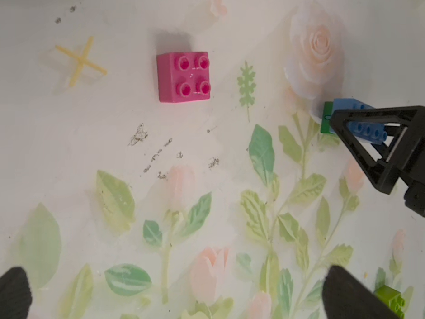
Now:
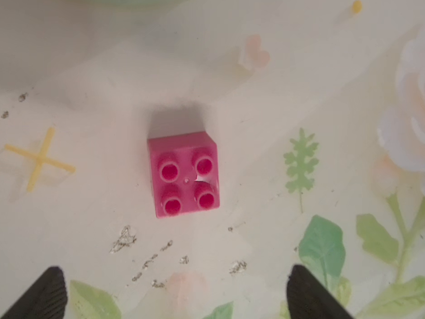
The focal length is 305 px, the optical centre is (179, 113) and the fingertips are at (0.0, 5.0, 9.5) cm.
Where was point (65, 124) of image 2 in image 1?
[101, 35]
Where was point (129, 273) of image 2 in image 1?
[141, 165]
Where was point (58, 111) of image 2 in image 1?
[97, 24]
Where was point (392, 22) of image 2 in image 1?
[285, 2]
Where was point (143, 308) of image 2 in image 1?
[151, 198]
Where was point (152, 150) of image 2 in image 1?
[162, 59]
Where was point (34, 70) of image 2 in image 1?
out of view
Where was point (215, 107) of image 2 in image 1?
[197, 38]
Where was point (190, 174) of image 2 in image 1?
[195, 68]
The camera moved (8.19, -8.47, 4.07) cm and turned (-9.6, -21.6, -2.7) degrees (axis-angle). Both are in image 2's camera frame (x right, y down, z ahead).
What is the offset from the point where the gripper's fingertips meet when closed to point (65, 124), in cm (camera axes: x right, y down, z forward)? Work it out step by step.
Match in image 1: (101, 35)
Lens distortion: small
Corrected for the turn = (101, 35) rotated by (9.6, 21.6, 2.7) degrees = (222, -22)
Disparity in x = 222 − 65 = 157 px
Pixels from centre = 222 − 179 = 43 px
Depth = (focal length × move right − pixels from centre × move ahead) ÷ disparity = (305 × 8.19 − 43 × 4.07) ÷ 157 = (2497.95 − 175.01) ÷ 157 = 2322.94 ÷ 157 = 14.8 cm
Right of the camera = (x − centre x) × depth ÷ focal length = (65 − 179) × 14.8 ÷ 305 = -5.5 cm
Down from the camera = (y − centre y) × depth ÷ focal length = (124 − 113) × 14.8 ÷ 305 = 0.5 cm
From the fingertips = (right, down, depth) − fingertips = (-5.5, 0.5, 14.8) − (0.0, 5.0, 9.5) = (-5.5, -4.5, 5.3) cm
If I closed now, would that point be between the fingertips? no
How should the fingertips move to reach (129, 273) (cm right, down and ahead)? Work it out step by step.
Match in image 1: (141, 165)
Lens distortion: small
Corrected for the turn = (141, 165) rotated by (9.6, 21.6, 2.7) degrees = (257, 114)
Disparity in y = 114 − 273 = -159 px
Pixels from centre = 114 − 113 = 1 px
Depth = (focal length × move down − pixels from centre × move ahead) ÷ disparity = (305 × (-8.47) − 1 × 4.07) ÷ (-159) = (-2583.35 − 4.07) ÷ (-159) = -2587.42 ÷ (-159) = 16.3 cm
Right of the camera ≈ -2.7 cm
Down from the camera ≈ 8.0 cm
From the fingertips = (right, down, depth) − fingertips = (-2.7, 8.0, 16.3) − (0.0, 5.0, 9.5) = (-2.7, 3.0, 6.8) cm
If I closed now, would that point be between the fingertips? no
